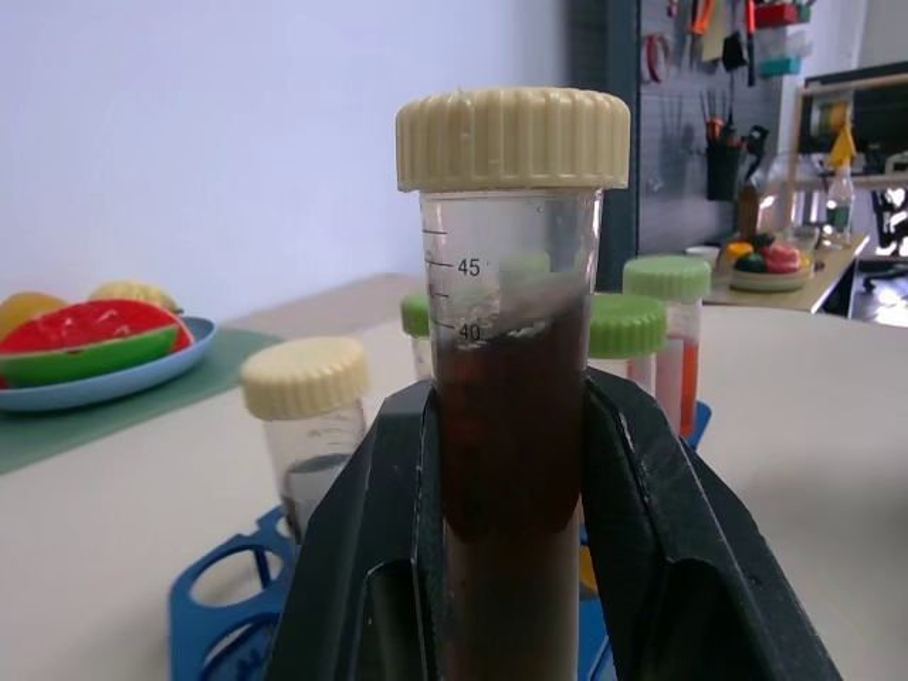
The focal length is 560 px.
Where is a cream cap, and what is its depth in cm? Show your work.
Position in the image: (309, 376)
Endpoints: (243, 388), (367, 368)
Size in pixels = √((367 - 243)² + (388 - 368)²) = 126 px
Real size ≈ 3.4 cm
Distance = focal length × real size / size in pixels = 560 × 3.4 / 126 = 15.1 cm
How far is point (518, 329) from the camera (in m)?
0.078
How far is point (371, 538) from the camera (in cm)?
6.1
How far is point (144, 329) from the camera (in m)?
0.481
